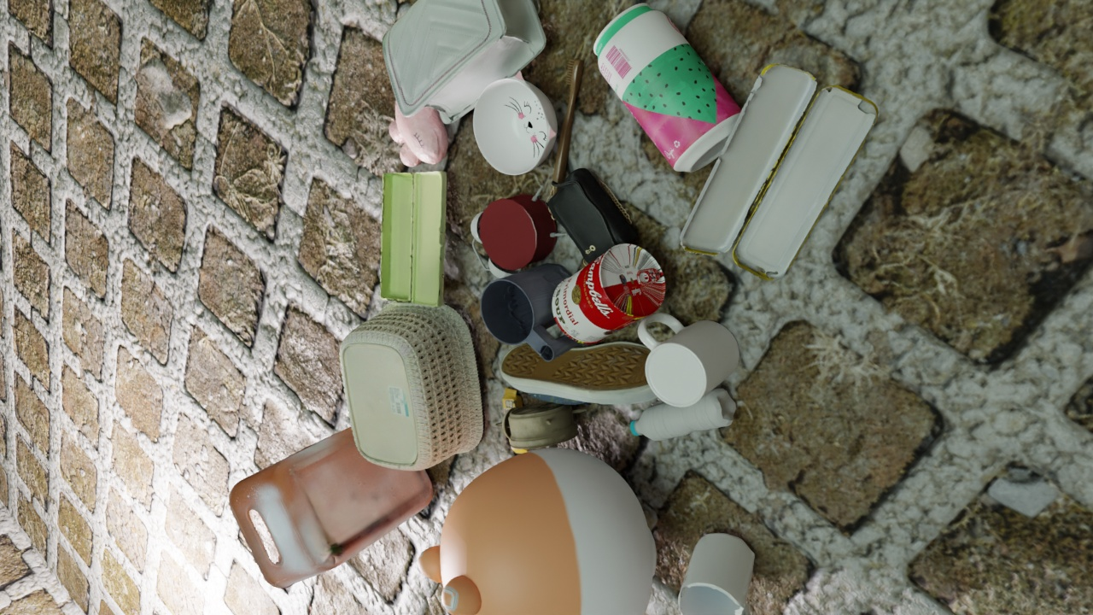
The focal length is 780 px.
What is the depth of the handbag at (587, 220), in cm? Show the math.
Endpoints: (578, 168), (633, 243)
True size ≈ 11.2 cm
Size in pixels = √((633 - 578)² + (243 - 168)²) = 93 px
Distance from the camera = focal length × true size / size in pixels = 780 × 11.2 / 93 = 93.9 cm
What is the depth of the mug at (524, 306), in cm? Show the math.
Endpoints: (483, 291), (578, 345)
True size ≈ 13.7 cm
Size in pixels = √((578 - 483)² + (345 - 291)²) = 109 px
Distance from the camera = focal length × true size / size in pixels = 780 × 13.7 / 109 = 98.0 cm
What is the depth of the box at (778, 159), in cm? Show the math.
Endpoints: (840, 86), (748, 271)
True size ≈ 20.7 cm
Size in pixels = √((840 - 748)² + (271 - 86)²) = 207 px
Distance from the camera = focal length × true size / size in pixels = 780 × 20.7 / 207 = 78.0 cm
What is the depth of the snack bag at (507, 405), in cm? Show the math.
Endpoints: (511, 388), (515, 453)
True size ≈ 9.3 cm
Size in pixels = √((515 - 511)² + (453 - 388)²) = 65 px
Distance from the camera = focal length × true size / size in pixels = 780 × 9.3 / 65 = 111.6 cm
